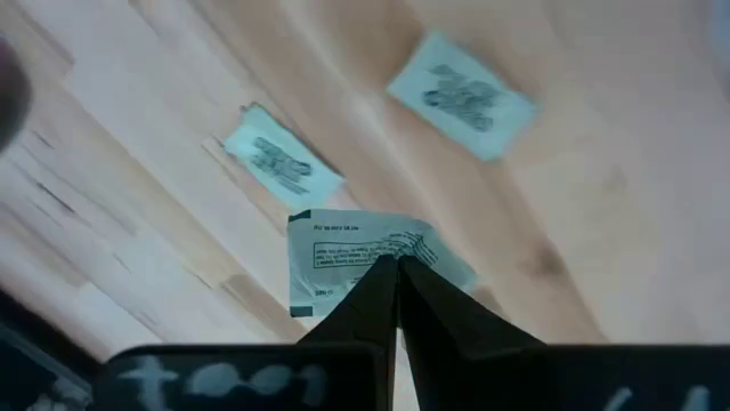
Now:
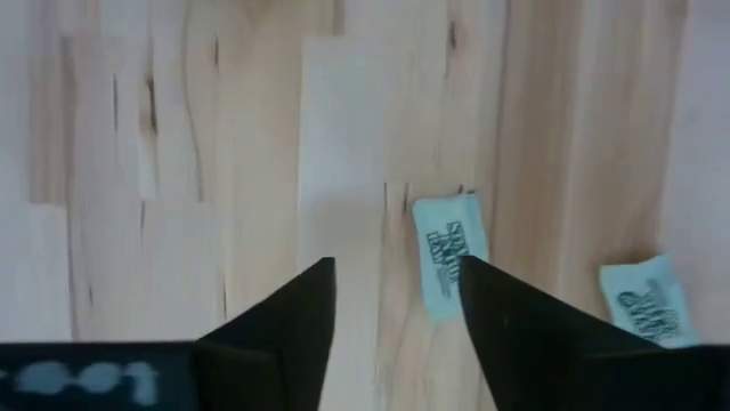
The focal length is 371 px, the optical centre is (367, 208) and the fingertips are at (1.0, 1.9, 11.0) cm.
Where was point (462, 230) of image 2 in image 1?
[269, 140]
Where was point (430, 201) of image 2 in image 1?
[233, 135]
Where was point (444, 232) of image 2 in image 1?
[256, 150]
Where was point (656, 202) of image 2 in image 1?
out of view
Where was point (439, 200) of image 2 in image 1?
[238, 130]
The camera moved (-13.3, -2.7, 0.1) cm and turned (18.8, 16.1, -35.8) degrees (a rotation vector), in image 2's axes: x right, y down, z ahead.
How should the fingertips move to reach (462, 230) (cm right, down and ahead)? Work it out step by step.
Same point in image 1: (269, 140)
Lens distortion: small
With the camera's turn undone = (269, 140) rotated by (-18.8, -16.1, 35.8) degrees = (185, 174)
Disparity in x = 185 − 462 = -277 px
Pixels from centre = 185 − 367 = -182 px
Depth = (focal length × move right − pixels from centre × move ahead) ÷ disparity = (371 × (-13.3) − (-182) × 0.1) ÷ (-277) = (-4934.3 − (-18.2)) ÷ (-277) = -4916.1 ÷ (-277) = 17.7 cm
Right of the camera = (x − centre x) × depth ÷ focal length = (462 − 367) × 17.7 ÷ 371 = 4.5 cm
Down from the camera = (y − centre y) × depth ÷ focal length = (230 − 208) × 17.7 ÷ 371 = 1.0 cm
Offset = (right, down, depth) − fingertips = (4.5, 1.0, 17.7) − (1.0, 1.9, 11.0) = (3.5, -0.9, 6.7) cm
Would the fingertips close on that exact spot? no
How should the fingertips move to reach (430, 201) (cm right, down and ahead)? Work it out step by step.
Same point in image 1: (233, 135)
Lens distortion: small
With the camera's turn undone = (233, 135) rotated by (-18.8, -16.1, 35.8) degrees = (155, 145)
Disparity in x = 155 − 430 = -275 px
Pixels from centre = 155 − 367 = -212 px
Depth = (focal length × move right − pixels from centre × move ahead) ÷ disparity = (371 × (-13.3) − (-212) × 0.1) ÷ (-275) = (-4934.3 − (-21.2)) ÷ (-275) = -4913.1 ÷ (-275) = 17.9 cm
Right of the camera = (x − centre x) × depth ÷ focal length = (430 − 367) × 17.9 ÷ 371 = 3.0 cm
Down from the camera = (y − centre y) × depth ÷ focal length = (201 − 208) × 17.9 ÷ 371 = -0.3 cm
Offset = (right, down, depth) − fingertips = (3.0, -0.3, 17.9) − (1.0, 1.9, 11.0) = (2.0, -2.2, 6.9) cm
Would the fingertips close on that exact spot? no
